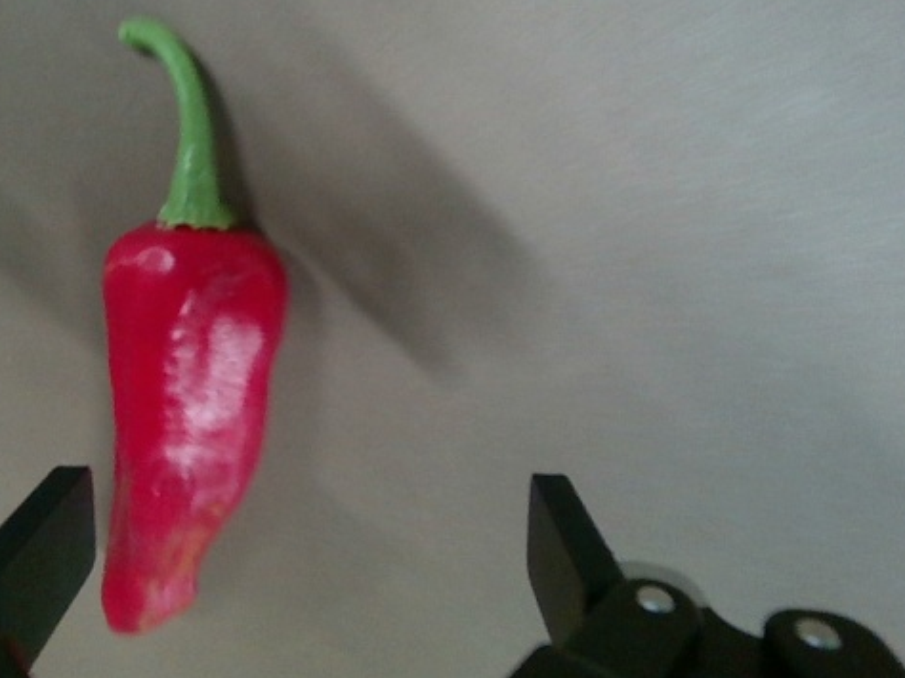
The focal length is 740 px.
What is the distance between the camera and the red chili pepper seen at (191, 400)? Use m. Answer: 0.163 m
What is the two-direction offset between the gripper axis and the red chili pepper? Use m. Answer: left 0.026 m, up 0.026 m
